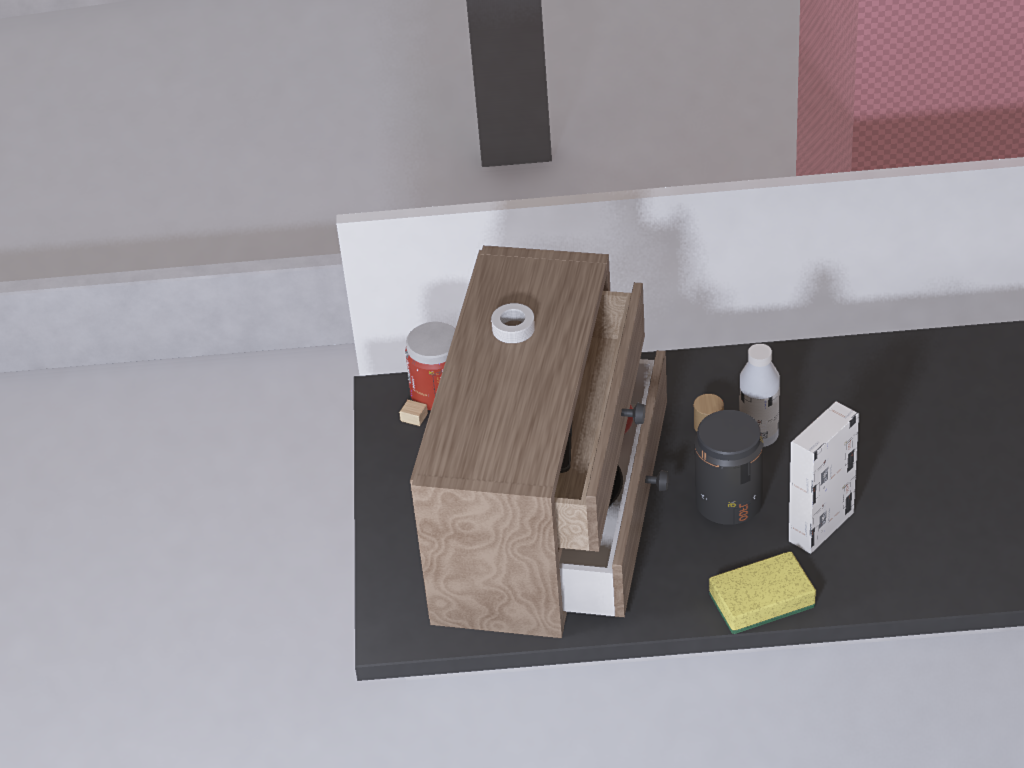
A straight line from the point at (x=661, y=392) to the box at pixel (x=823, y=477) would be 0.29 metres long.
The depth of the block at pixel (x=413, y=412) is 3.18 metres.
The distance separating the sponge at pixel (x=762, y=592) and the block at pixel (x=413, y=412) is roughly 0.57 metres.
